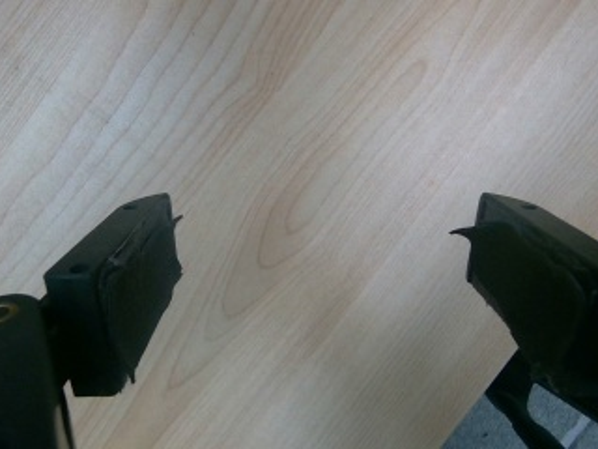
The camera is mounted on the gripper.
Any idea how far point (253,174) is from point (404,391)?
A. 0.13 metres
B. 0.08 metres
Answer: A
Find the distance between point (554,343) and point (352,275).
A. 0.09 metres
B. 0.06 metres
C. 0.04 metres
D. 0.13 metres
Answer: D
So how far is point (408,292) from point (484,47)?
A. 0.27 metres
B. 0.13 metres
Answer: B
Estimate the distance from the camera to point (268,195).
A. 0.06 metres
B. 0.03 metres
C. 0.11 metres
D. 0.20 metres
Answer: D
What depth would a depth sensor at the camera report for point (554,343)?
A. 0.07 metres
B. 0.04 metres
Answer: A
Does point (484,47) sit beyond the 0.09 metres mark from the camera?
A. No
B. Yes
Answer: B
please estimate depth for point (352,275)
A. 0.10 metres
B. 0.05 metres
C. 0.40 metres
D. 0.20 metres
Answer: D
Report the depth value at point (404,391).
A. 0.21 metres
B. 0.38 metres
C. 0.06 metres
D. 0.11 metres
Answer: A
